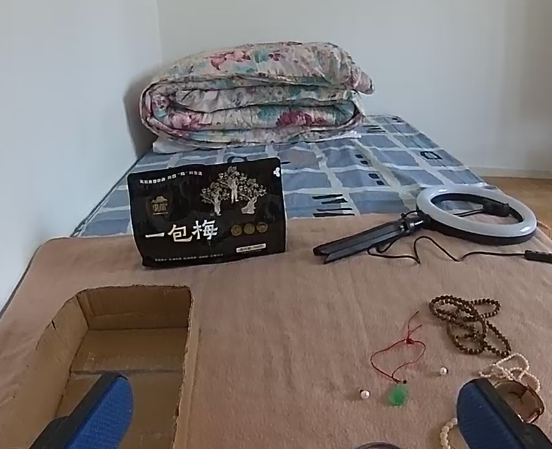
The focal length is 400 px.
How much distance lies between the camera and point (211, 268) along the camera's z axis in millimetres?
604

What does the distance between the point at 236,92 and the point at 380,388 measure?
1.040 meters

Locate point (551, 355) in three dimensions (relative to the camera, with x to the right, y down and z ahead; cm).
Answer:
(33.6, 15.1, 37.6)

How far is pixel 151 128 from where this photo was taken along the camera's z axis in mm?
1193

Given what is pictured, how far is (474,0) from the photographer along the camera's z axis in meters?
1.450

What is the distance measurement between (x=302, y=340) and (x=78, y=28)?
906 mm

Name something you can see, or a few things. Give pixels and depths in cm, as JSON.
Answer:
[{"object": "empty cardboard box", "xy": [153, 417], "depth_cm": 34.7}, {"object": "black snack bag", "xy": [208, 214], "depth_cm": 59.4}, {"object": "folded floral quilt", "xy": [254, 89], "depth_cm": 119.8}]

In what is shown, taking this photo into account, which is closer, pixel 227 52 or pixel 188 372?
pixel 188 372

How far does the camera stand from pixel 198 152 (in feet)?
4.059

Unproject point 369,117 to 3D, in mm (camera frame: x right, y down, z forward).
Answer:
(397, -466, 1627)

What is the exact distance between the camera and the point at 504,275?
53.7 centimetres

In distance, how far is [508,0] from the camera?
4.692 ft

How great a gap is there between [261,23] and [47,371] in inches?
60.98

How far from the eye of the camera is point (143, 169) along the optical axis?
3.801 ft

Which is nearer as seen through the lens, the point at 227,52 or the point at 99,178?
the point at 99,178

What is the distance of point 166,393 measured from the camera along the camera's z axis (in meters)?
0.376

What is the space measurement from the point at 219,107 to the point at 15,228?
77.1 centimetres

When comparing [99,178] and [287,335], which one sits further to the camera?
[99,178]
